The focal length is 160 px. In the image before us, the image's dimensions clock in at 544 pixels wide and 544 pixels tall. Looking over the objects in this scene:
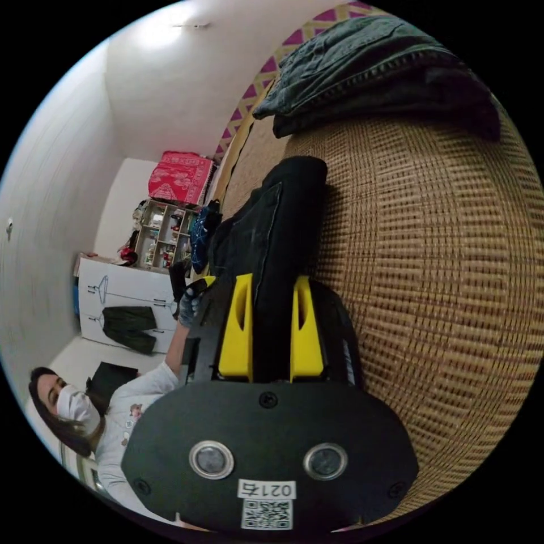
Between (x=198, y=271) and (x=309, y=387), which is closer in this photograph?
(x=309, y=387)

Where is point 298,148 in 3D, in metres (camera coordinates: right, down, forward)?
(0.045, -0.234, 0.239)

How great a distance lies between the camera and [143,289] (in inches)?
82.44

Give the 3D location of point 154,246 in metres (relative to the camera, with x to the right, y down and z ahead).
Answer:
(-2.209, -0.553, 2.475)

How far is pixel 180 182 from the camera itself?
2.22m

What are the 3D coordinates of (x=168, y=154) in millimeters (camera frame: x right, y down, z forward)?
(-1930, -2203, 2036)

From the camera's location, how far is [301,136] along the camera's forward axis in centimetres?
23.3

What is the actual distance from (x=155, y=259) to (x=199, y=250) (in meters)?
2.45

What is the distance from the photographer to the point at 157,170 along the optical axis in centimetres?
202.6

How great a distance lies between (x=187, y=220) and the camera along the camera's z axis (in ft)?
8.91

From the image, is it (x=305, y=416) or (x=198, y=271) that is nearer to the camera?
(x=305, y=416)

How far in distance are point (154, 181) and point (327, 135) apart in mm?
3215

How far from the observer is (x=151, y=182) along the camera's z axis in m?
2.03

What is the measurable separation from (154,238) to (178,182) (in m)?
1.12

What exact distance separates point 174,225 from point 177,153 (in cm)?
137.3

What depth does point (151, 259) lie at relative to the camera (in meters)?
2.41

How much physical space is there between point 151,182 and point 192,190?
32.57 inches

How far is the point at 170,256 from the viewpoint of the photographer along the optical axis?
8.658 feet

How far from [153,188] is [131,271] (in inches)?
57.48

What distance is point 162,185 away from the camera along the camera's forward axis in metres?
2.12
